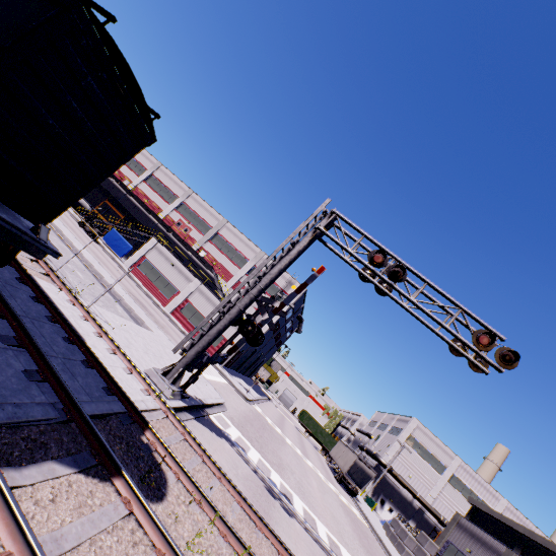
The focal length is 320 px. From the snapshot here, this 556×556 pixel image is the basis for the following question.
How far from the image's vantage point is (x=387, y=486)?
168 feet

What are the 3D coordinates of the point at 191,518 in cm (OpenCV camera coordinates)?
(-165, 454, 602)

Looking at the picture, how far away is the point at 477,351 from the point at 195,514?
31.1 feet

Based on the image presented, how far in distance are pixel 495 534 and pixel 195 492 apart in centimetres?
4903

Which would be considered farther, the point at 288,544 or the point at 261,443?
the point at 261,443

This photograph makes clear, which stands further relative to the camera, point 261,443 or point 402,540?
point 402,540

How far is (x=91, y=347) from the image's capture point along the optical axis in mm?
8602

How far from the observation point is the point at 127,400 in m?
7.34

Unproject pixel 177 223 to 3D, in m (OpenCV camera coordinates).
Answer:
(-15.72, -8.44, 49.75)

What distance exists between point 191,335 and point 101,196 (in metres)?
50.6

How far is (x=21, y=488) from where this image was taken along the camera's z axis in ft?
11.8

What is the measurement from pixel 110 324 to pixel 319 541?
11.5 m

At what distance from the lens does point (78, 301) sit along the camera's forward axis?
34.1 ft

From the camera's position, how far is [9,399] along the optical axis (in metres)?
4.47

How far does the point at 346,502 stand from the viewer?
2998cm

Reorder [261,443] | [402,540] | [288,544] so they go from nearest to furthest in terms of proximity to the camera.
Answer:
[288,544]
[261,443]
[402,540]

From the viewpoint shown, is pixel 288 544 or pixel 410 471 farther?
pixel 410 471

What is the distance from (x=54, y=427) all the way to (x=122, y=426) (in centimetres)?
198

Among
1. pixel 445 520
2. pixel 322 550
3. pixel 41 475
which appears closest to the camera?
pixel 41 475

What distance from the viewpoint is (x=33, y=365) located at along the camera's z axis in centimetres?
564

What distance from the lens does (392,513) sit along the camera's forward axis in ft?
164

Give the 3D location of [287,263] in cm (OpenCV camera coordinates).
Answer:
(33, -57, 1223)

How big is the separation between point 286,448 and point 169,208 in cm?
3897
